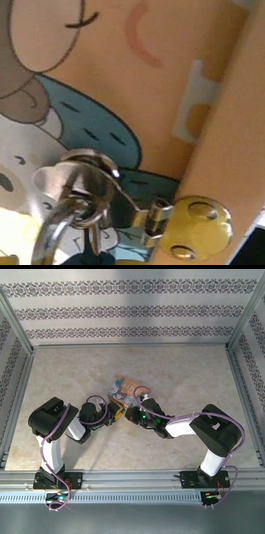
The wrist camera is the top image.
<question>Which one is less deep in the scene, the spot at pixel (72,253) or the spot at pixel (110,125)? Tell me briefly.</question>
<answer>It's the spot at pixel (110,125).</answer>
<question>Please report the distance between the lens and the spot at pixel (107,223). Tell me briefly.</question>
<answer>Its depth is about 9.0 centimeters.</answer>
<question>How far is the spot at pixel (148,22) located from the spot at pixel (72,253)? Tell me briefly.</question>
<answer>My estimate is 6.6 centimeters.</answer>
<question>Quick one: depth of the spot at pixel (229,201)? Tell me briefly.</question>
<answer>Estimated at 7.9 centimeters.</answer>
